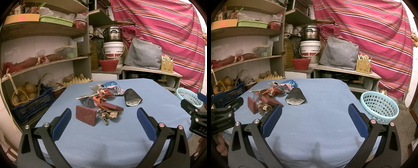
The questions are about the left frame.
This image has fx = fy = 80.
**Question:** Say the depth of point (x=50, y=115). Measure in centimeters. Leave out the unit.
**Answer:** 28.2

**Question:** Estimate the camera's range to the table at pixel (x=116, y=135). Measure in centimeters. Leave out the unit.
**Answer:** 20.2

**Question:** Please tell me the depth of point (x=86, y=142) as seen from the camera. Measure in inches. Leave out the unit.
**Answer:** 7.1

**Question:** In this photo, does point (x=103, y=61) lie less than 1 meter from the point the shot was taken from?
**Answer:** yep

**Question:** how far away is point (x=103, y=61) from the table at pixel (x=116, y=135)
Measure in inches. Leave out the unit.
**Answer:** 29.7

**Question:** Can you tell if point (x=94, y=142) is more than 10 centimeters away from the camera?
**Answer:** yep

